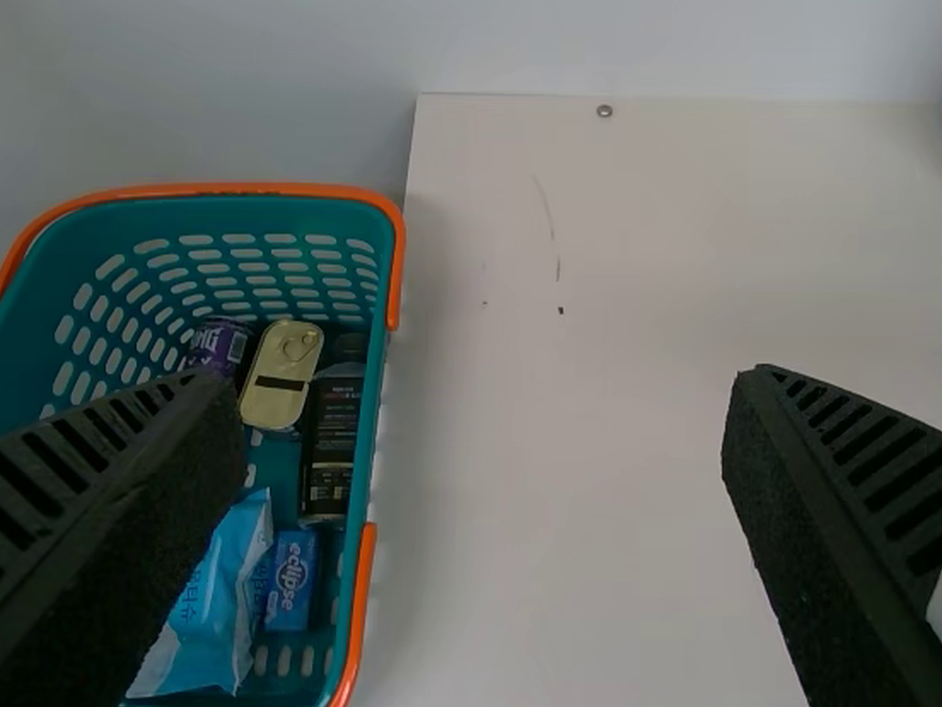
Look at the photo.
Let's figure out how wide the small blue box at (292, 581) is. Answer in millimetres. 35
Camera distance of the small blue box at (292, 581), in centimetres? 52.1
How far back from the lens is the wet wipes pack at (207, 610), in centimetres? 48.6
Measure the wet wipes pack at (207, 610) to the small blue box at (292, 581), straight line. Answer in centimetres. 6.2
